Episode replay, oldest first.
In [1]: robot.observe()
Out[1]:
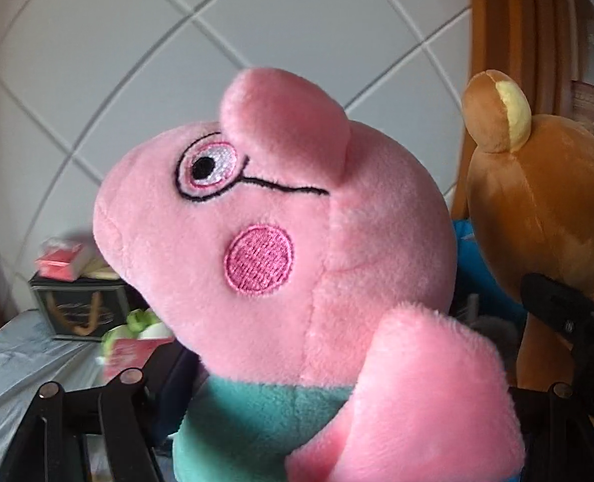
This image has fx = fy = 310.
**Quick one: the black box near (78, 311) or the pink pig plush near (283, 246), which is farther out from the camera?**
The black box.

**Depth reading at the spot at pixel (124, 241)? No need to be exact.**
About 0.08 meters.

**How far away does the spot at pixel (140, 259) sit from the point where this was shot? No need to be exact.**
About 0.08 meters.

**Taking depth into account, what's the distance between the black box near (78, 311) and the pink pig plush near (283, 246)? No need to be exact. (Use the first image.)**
About 0.73 meters.

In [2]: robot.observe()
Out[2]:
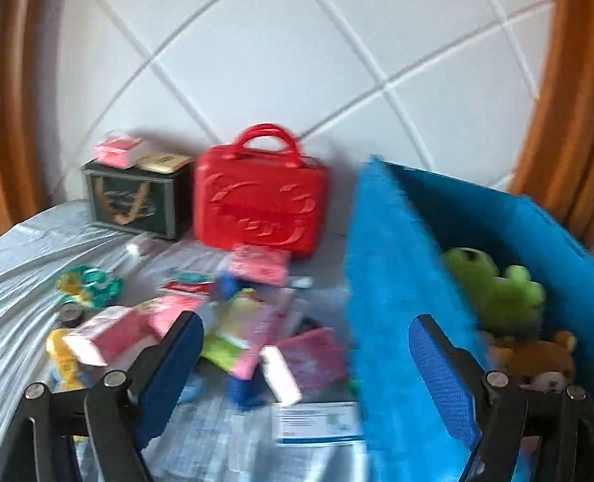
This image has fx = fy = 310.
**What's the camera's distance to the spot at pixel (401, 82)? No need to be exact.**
About 0.63 meters.

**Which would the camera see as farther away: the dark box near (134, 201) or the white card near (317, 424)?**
The dark box.

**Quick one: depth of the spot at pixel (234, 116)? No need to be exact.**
About 0.71 meters.

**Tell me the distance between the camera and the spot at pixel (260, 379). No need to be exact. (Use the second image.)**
About 0.46 meters.

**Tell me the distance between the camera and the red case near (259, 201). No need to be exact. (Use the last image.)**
About 0.67 meters.

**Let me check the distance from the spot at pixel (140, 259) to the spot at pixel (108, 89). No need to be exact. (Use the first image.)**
About 0.62 meters.

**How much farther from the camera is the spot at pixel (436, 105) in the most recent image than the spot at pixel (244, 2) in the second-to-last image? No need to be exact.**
0.14 meters.

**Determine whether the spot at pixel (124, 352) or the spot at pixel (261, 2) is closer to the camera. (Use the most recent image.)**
The spot at pixel (124, 352).

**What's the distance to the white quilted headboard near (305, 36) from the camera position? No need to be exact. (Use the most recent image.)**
About 0.59 meters.

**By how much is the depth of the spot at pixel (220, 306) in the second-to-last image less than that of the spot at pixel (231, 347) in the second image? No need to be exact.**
0.40 meters.

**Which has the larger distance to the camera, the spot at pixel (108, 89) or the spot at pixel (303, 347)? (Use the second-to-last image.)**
The spot at pixel (108, 89).

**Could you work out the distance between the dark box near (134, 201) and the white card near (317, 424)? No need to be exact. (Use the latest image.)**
About 0.62 meters.

